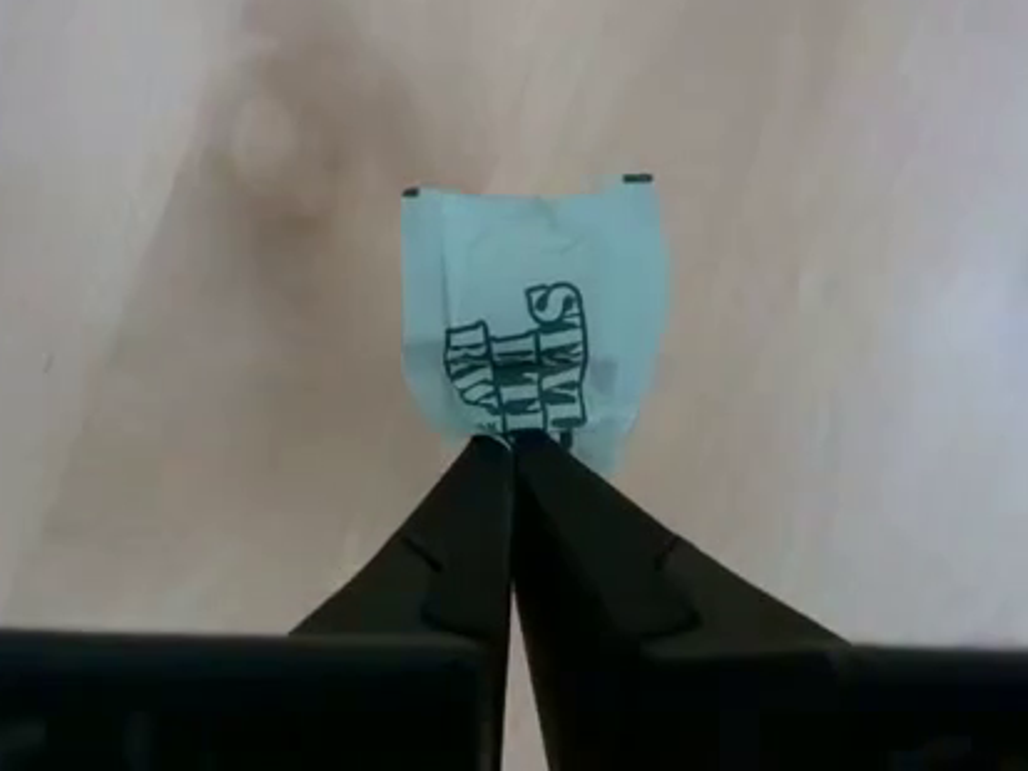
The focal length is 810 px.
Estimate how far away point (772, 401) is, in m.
0.147
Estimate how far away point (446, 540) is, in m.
0.073
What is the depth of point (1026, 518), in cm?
15.4
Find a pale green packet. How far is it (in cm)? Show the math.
Position in the image: (536, 269)
Edges: (403, 327), (662, 322)
Size in pixels = √((662 - 403)² + (327 - 322)²) = 259 px
Physical size ≈ 3.4 cm
Distance from the camera = focal length · physical size / size in pixels = 810 · 3.4 / 259 = 10.6 cm
